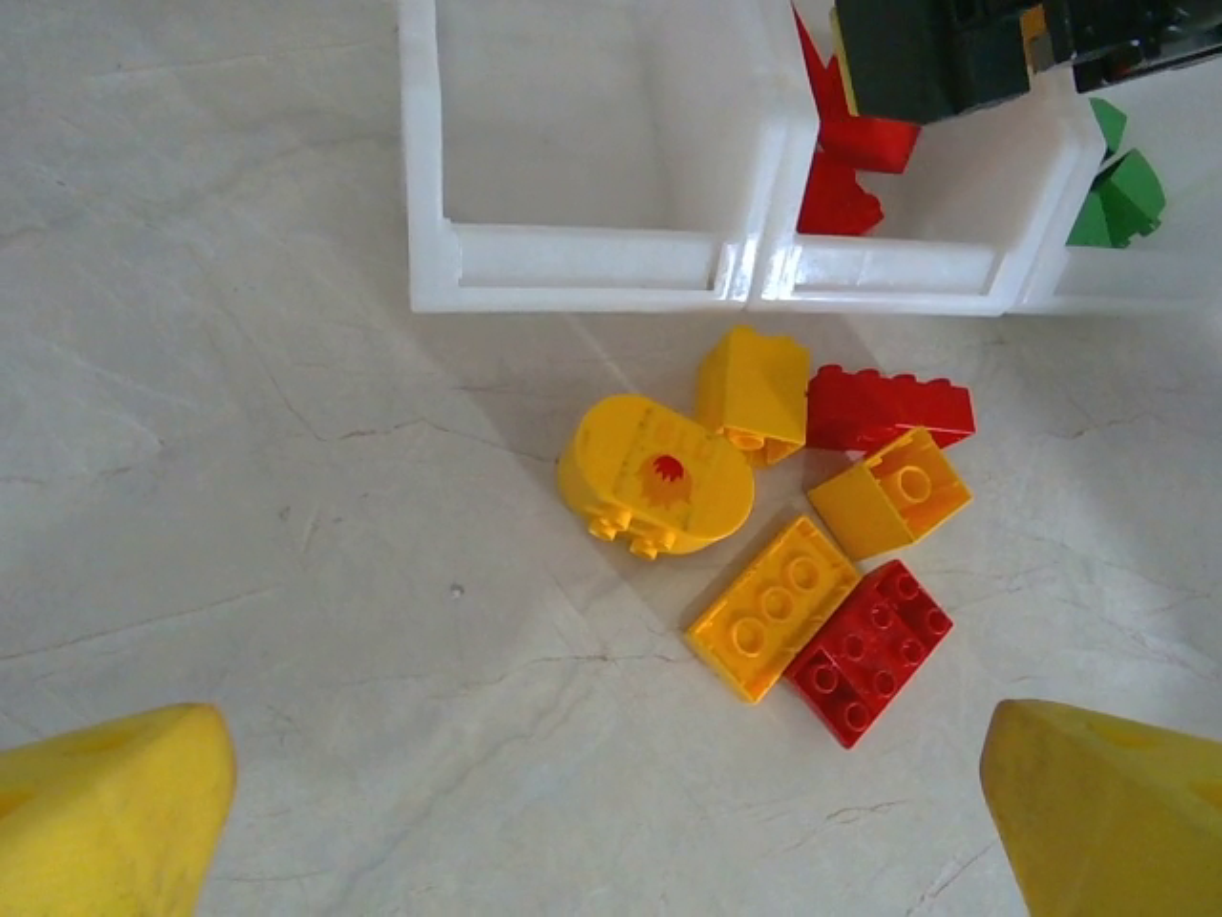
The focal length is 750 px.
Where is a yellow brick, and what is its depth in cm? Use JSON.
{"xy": [753, 631], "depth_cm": 25.9}
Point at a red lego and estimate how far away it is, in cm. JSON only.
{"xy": [888, 625], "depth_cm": 25.8}
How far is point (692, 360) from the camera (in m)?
0.297
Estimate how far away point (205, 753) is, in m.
0.088
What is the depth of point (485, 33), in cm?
31.8
